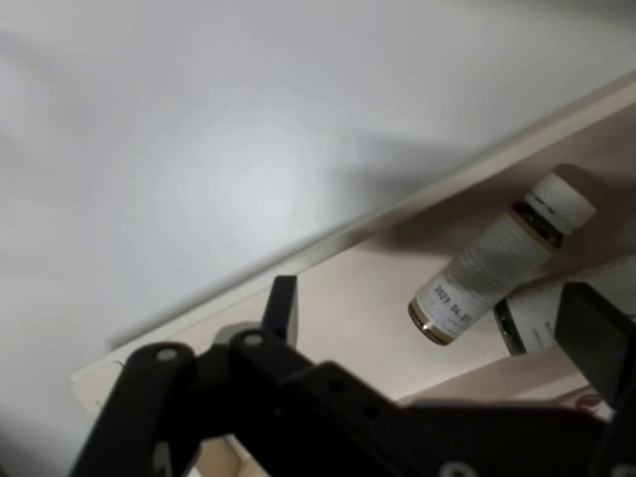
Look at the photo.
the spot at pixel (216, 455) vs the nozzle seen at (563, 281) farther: Not visible
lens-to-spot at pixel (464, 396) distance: 21 cm
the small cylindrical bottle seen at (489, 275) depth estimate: 18 cm
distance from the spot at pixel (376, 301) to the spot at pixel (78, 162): 15 cm
